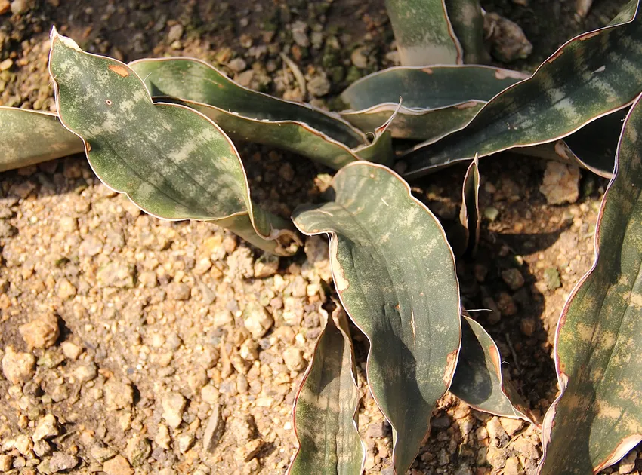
- depth to the pebble at (213, 430): 20.7in
- estimated depth of the broad fleshy leaf at (258, 112): 21.3in
- 3D distance between the broad fleshy leaf at (258, 112) and the curled leaf at (483, 375): 7.5in
- the pebble at (213, 430) to the spot at pixel (452, 207) dist: 7.3in
- estimated depth of the curled leaf at (483, 375): 19.3in
